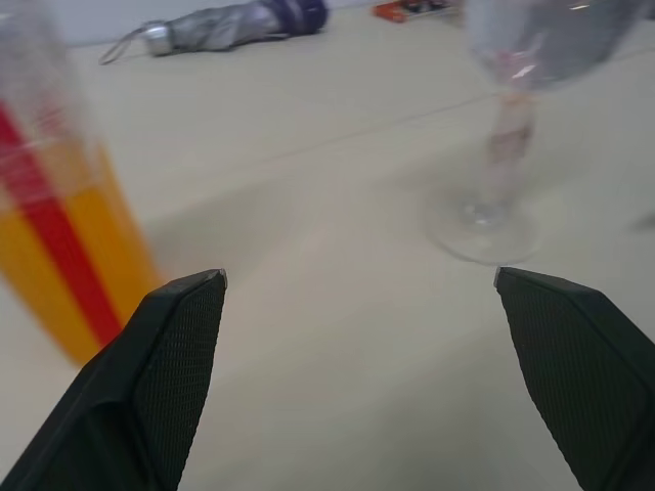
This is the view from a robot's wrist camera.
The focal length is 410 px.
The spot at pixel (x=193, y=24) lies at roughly 473 mm from the camera.
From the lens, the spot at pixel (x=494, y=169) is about 214 mm away.
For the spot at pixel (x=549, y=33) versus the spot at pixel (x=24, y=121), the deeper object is the spot at pixel (x=549, y=33).
